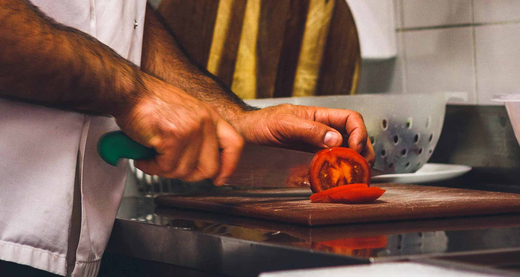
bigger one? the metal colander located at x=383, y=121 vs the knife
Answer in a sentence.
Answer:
In actual size, the bigger of the knife and the metal colander located at x=383, y=121 is the metal colander.
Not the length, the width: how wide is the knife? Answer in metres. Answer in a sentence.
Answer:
The width across the knife works out to 0.05 metres.
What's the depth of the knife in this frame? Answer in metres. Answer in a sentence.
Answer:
The depth of the knife is 1.12 metres.
